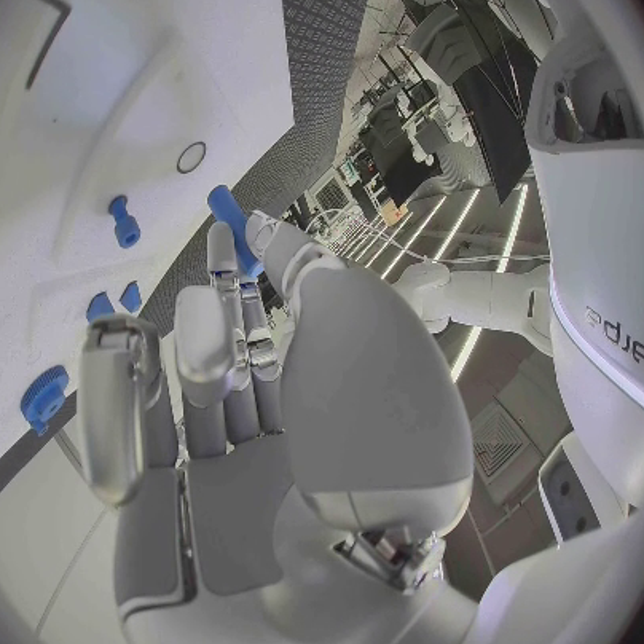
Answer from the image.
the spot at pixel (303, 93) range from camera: 142 millimeters.
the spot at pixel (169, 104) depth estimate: 58 millimeters.
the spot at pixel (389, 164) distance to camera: 2448 millimeters.
